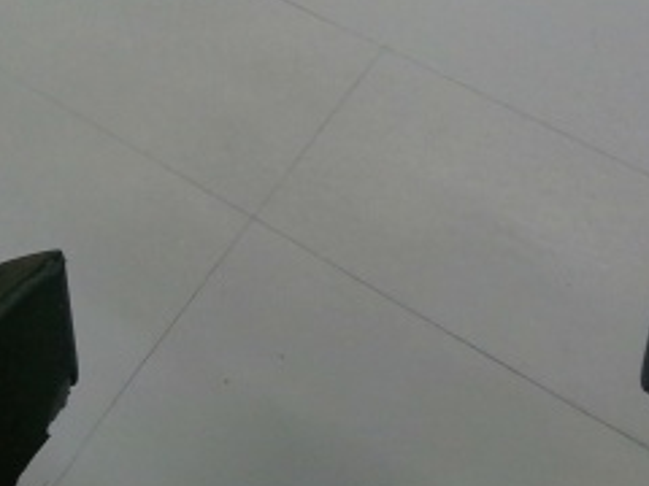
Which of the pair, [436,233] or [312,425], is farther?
[436,233]

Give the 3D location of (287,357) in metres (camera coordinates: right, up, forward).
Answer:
(-0.012, -0.036, 0.183)

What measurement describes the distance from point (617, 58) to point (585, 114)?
0.111 ft

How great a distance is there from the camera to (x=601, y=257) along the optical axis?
0.662 feet

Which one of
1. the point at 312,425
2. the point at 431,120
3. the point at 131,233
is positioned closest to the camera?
the point at 312,425

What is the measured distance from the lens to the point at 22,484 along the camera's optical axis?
0.535 feet

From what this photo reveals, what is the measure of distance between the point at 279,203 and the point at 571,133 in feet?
0.370

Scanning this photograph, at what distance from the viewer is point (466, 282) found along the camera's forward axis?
0.643 feet

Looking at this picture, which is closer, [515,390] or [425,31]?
[515,390]

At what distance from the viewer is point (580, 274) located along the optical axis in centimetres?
19.9

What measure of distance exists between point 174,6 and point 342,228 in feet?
0.404

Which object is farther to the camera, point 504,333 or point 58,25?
point 58,25

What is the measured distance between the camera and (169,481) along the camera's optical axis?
0.545 feet

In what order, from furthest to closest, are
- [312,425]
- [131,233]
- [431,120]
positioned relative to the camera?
[431,120] > [131,233] > [312,425]

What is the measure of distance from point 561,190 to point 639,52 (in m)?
0.077

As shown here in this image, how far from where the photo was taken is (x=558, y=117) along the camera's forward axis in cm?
22.5

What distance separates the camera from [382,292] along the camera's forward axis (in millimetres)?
193

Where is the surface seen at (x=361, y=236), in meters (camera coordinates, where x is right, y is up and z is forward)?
(0.012, 0.002, 0.202)

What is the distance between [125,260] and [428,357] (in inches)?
4.10

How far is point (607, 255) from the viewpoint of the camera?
0.202m

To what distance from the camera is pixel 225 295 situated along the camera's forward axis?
191mm

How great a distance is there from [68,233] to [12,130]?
52mm

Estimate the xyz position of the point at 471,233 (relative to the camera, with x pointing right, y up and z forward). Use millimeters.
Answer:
(50, 3, 204)
